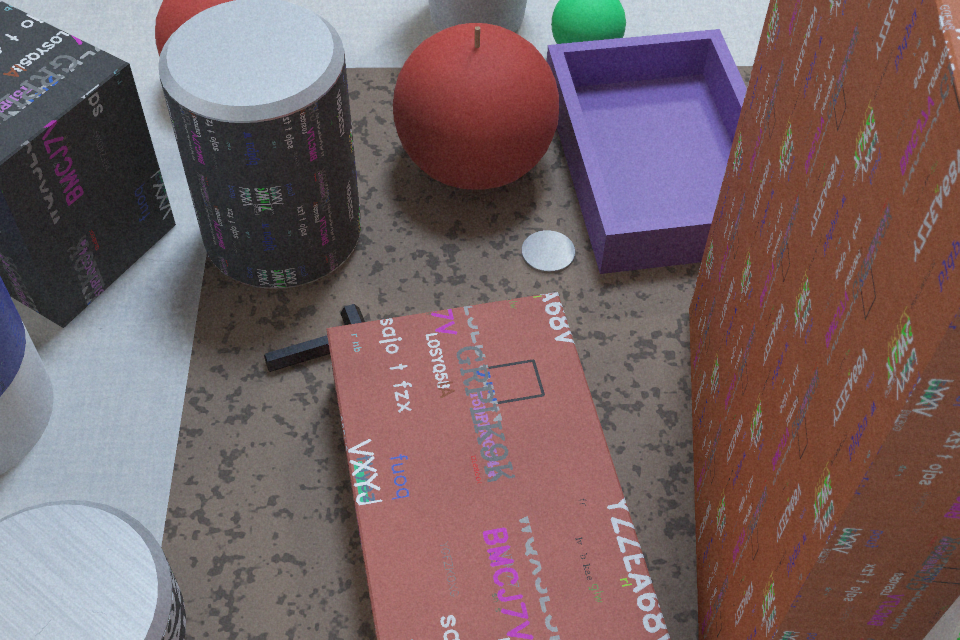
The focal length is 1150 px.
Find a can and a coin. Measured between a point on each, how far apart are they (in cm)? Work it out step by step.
Can: at (265, 139), depth ≈ 44.8 cm
Coin: at (548, 251), depth ≈ 53.9 cm
Difference across the image ≈ 12.2 cm
Depth difference = 53.9 − 44.8 = 9.1 cm
Distance = √(difference across the image² + depth difference²) = √(12.2² + 9.1²) = 15.2 cm
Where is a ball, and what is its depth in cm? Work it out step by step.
Pixel: (587, 20)
Edges: (551, 22), (625, 22)
Apparent size = 625 − 551 = 74 px
Real size ≈ 3.9 cm
Depth = focal length × real size ÷ apparent size = 1150 × 3.9 ÷ 74 = 60.6 cm
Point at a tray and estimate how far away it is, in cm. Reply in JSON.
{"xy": [647, 141], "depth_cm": 58.3}
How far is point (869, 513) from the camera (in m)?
0.25
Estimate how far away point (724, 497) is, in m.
0.40
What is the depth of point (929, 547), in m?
0.26
